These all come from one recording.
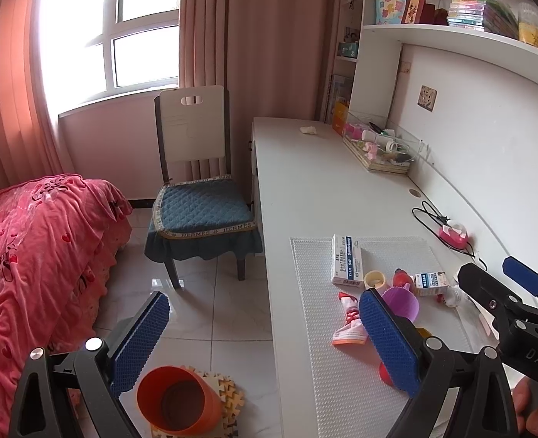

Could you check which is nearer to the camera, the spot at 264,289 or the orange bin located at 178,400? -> The orange bin located at 178,400
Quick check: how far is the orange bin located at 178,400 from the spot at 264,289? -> 69.0 centimeters
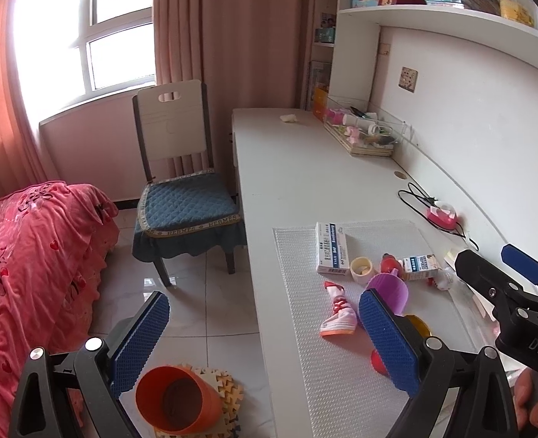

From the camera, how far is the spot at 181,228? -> 88.8 centimeters
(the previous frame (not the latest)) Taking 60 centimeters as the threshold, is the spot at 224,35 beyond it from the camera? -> Yes
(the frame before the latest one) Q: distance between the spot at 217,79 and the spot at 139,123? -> 59.3 centimeters
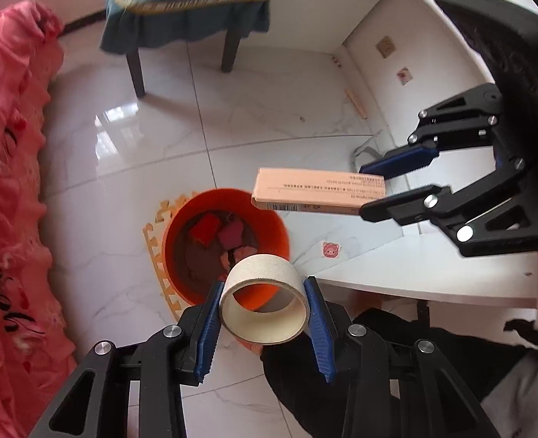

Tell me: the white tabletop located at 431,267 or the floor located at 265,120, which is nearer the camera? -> The white tabletop
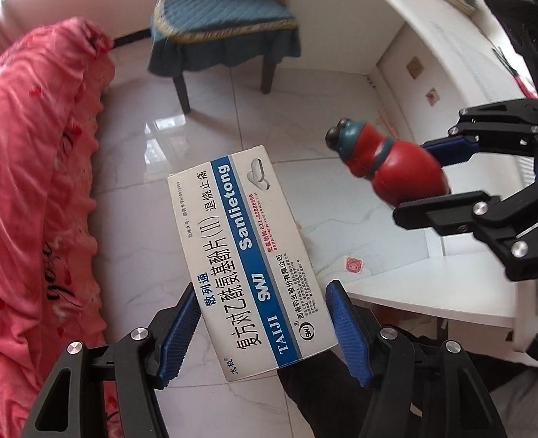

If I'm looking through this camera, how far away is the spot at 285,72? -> 96.1 centimeters
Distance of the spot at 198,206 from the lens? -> 10.7 centimeters
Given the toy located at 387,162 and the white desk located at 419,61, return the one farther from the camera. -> The white desk
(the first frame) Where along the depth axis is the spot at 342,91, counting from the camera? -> 101.3 centimeters
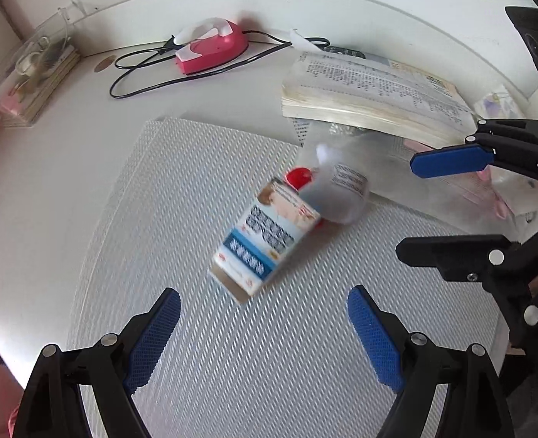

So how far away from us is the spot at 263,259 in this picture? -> 13.8 centimeters
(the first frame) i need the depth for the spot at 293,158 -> 76.9 centimeters
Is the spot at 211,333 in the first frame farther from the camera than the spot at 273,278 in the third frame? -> Yes
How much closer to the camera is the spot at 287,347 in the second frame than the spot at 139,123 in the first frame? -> 93.2 centimeters
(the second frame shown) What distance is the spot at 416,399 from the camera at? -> 4.2 centimeters
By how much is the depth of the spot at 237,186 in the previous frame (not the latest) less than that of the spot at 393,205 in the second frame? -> 44.9 centimeters
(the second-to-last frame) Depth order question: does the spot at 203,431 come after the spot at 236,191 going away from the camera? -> Yes
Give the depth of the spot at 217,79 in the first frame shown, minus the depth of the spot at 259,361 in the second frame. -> 16.1 centimeters
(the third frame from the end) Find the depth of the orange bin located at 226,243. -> 58.3 centimeters
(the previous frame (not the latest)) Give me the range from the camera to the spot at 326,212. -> 84.2 centimeters
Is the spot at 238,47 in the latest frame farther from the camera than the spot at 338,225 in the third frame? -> No
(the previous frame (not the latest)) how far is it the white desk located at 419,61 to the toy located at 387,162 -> 103.3 centimeters
